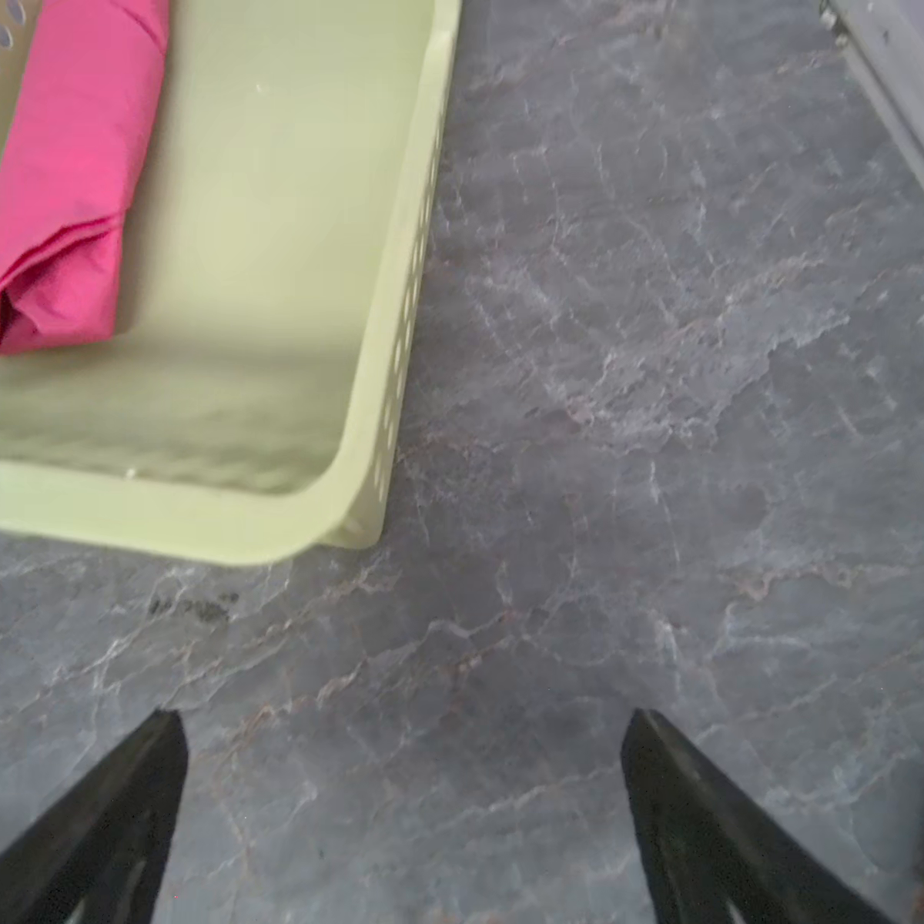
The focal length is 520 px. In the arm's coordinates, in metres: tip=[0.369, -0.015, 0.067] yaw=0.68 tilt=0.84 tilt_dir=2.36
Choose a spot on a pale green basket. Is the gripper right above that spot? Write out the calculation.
Pale green basket: at (201, 437)
Spot straight below the gripper: (419, 710)
Error right in the picture ≈ -0.072 m
Error up in the picture ≈ 0.078 m
Picture right, in the arm's axes = (cos(yaw), sin(yaw)) = (cos(0.68), sin(0.68)) = (0.778, 0.629)
Picture up, in the arm's axes = (-sin(yaw), cos(yaw)) = (-0.629, 0.778)
Move = error right × picture right + error up × picture up = -0.072 × (0.778, 0.629) + 0.078 × (-0.629, 0.778) = (-0.105, 0.015) m
Goal = tip + move = (0.369, -0.015) + (-0.105, 0.015) = (0.264, 0.000) m
Distance to move = √((-0.105)² + 0.015²) = 0.106 m
Lined up (within 0.02 m)? 0.106 ≥ 0.02, so no
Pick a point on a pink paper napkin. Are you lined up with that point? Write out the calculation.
Pink paper napkin: at (93, 71)
Spot straight below the gripper: (419, 710)
Error right in the picture ≈ -0.122 m
Error up in the picture ≈ 0.216 m
Picture right, in the arm's axes = (cos(yaw), sin(yaw)) = (cos(0.68), sin(0.68)) = (0.778, 0.629)
Picture up, in the arm's axes = (-sin(yaw), cos(yaw)) = (-0.629, 0.778)
Move = error right × picture right + error up × picture up = -0.122 × (0.778, 0.629) + 0.216 × (-0.629, 0.778) = (-0.231, 0.091) m
Goal = tip + move = (0.369, -0.015) + (-0.231, 0.091) = (0.138, 0.076) m
Distance to move = √((-0.231)² + 0.091²) = 0.248 m
Lined up (within 0.02 m)? 0.248 ≥ 0.02, so no
